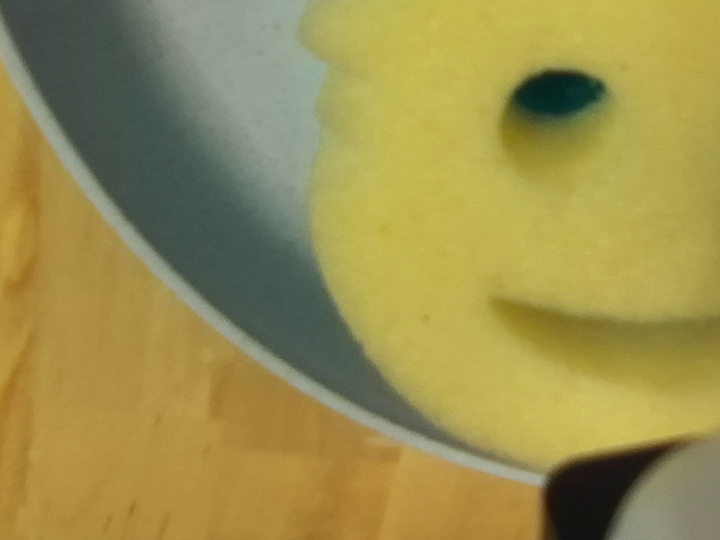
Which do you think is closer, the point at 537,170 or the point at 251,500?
the point at 537,170

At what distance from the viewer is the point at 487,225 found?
0.149 metres

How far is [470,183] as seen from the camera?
14.7cm

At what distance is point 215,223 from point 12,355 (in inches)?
2.27

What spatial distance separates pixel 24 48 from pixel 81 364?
0.079 m

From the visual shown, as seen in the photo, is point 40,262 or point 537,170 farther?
point 40,262

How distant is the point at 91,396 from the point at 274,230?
0.057 metres

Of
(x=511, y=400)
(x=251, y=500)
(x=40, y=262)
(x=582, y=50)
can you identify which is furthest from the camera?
(x=251, y=500)

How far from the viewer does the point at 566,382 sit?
0.530ft

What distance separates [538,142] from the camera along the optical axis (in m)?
0.151

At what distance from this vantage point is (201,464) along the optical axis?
9.23 inches

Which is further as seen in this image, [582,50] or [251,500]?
[251,500]

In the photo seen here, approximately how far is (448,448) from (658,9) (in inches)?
3.56

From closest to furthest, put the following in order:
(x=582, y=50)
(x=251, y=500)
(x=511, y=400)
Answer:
(x=582, y=50), (x=511, y=400), (x=251, y=500)

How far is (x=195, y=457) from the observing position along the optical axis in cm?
23.4

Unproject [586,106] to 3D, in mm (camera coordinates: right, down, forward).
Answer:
(30, -22, 152)

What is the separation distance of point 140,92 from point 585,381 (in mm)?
77

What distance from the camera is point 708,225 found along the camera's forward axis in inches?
5.91

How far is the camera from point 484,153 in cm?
14.4

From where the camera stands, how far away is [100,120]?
0.166 meters

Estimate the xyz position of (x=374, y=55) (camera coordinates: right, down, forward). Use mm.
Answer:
(2, -26, 138)

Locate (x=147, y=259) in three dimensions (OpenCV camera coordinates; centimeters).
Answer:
(-3.1, -0.2, 17.3)
